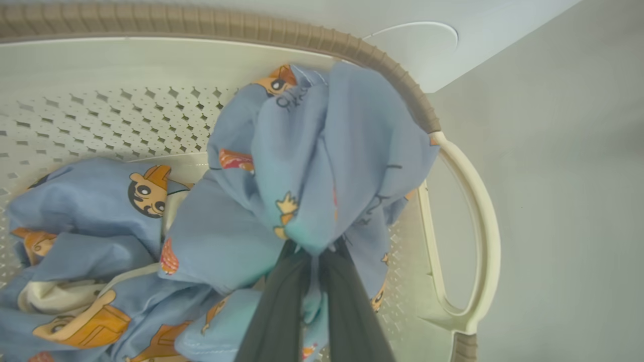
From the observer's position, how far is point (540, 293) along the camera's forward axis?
326 millimetres

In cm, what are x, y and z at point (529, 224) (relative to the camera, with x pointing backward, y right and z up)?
(-33.3, 28.5, -7.0)

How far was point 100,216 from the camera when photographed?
0.169 meters

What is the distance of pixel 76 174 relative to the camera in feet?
0.548

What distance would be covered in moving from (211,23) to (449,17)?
0.456 feet

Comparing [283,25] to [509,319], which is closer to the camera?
[283,25]

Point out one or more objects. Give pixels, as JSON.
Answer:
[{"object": "basket", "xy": [398, 71]}]

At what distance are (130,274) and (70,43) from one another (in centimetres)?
14.4

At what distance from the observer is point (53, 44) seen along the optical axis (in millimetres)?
93

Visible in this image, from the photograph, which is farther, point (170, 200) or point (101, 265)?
point (170, 200)

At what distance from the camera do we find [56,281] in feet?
0.455

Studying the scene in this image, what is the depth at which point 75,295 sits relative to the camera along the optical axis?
14.0 centimetres

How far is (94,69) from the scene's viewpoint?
0.108 metres

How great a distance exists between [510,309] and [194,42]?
17.04 inches

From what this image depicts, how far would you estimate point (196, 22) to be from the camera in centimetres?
10.3

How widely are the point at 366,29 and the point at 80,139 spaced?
0.609ft

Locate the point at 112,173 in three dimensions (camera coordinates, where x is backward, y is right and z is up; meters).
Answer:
(-0.181, -0.157, 0.001)

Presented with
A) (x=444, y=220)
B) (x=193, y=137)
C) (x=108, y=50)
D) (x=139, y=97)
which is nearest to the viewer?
(x=108, y=50)
